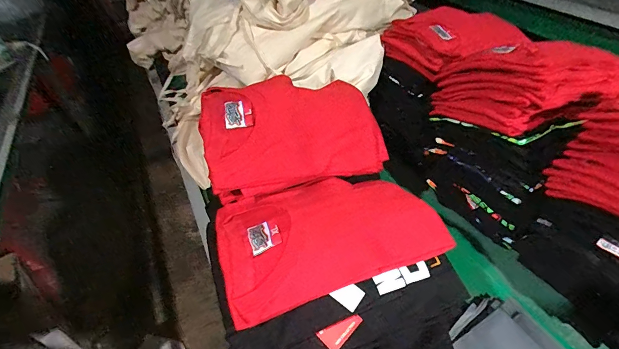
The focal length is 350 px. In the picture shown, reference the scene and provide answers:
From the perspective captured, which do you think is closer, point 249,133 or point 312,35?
point 249,133

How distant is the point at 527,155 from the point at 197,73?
2.821 feet

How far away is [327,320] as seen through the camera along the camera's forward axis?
1.310 ft

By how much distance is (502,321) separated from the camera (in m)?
0.584

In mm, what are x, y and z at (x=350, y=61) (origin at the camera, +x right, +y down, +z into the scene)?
(95, -261, 810)

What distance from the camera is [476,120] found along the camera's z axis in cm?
68.2

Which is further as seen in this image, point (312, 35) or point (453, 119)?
point (312, 35)

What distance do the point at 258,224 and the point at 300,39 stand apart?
0.536 metres

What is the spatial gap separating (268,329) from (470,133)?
538mm

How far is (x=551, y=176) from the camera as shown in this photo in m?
0.594

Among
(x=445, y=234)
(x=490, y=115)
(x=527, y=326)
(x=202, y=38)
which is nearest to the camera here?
(x=445, y=234)

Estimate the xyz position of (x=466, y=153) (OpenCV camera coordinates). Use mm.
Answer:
(319, -44, 712)

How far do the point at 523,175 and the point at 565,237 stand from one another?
0.391 ft

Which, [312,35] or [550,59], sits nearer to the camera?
[550,59]

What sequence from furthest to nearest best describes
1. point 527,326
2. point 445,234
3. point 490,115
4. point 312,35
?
point 312,35 → point 490,115 → point 527,326 → point 445,234

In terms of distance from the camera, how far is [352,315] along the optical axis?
1.311ft

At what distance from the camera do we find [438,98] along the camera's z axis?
750 millimetres

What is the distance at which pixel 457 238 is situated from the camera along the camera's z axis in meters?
0.756

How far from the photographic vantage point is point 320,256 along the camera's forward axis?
41.7 cm

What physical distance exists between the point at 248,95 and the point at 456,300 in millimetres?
408

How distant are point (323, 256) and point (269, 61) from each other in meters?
0.549

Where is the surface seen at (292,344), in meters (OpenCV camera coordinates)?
(-0.020, 0.192, 0.398)

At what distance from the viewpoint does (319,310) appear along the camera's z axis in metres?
0.400
